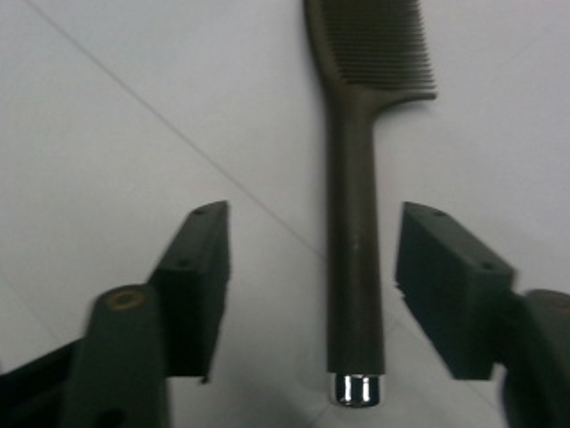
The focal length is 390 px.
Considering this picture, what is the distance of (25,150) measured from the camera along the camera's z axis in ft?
0.558

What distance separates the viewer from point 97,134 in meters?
0.170

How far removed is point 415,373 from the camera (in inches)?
5.46

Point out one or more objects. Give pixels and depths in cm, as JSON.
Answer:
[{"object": "dark brown comb", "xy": [357, 223], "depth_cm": 13.9}]

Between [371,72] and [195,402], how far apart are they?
147 mm

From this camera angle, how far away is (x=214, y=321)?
0.082 m

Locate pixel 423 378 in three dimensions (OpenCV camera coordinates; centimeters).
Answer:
(4.9, 5.9, 13.8)

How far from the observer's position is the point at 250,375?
142 mm

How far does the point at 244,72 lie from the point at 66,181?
0.091 metres

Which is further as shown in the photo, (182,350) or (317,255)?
(317,255)

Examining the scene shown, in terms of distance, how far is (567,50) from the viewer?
166 millimetres

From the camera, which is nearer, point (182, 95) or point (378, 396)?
point (378, 396)

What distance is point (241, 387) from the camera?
5.56 inches

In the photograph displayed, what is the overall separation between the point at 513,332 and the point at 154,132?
15.1 centimetres

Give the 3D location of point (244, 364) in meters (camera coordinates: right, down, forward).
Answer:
(-0.015, 0.056, 0.143)

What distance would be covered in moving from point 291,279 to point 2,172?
136 millimetres

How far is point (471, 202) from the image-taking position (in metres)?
0.153

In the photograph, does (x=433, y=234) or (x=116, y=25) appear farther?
(x=116, y=25)
